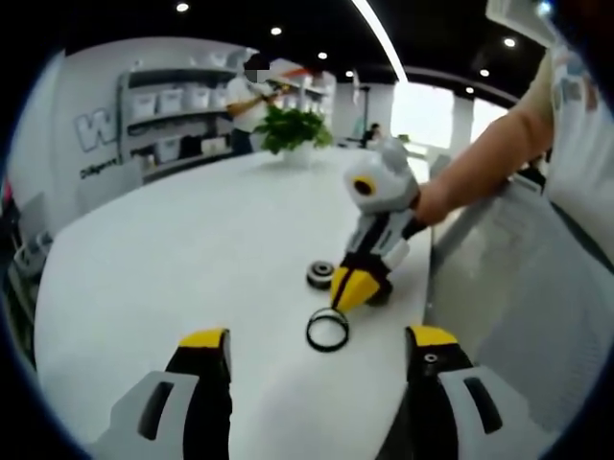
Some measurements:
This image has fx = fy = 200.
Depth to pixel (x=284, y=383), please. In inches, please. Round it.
6
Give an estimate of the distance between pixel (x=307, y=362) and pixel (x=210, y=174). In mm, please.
916
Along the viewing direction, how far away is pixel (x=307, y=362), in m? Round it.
0.17
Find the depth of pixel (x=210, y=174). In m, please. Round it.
0.84
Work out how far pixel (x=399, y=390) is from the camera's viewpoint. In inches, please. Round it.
5
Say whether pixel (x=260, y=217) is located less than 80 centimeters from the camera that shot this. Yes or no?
yes
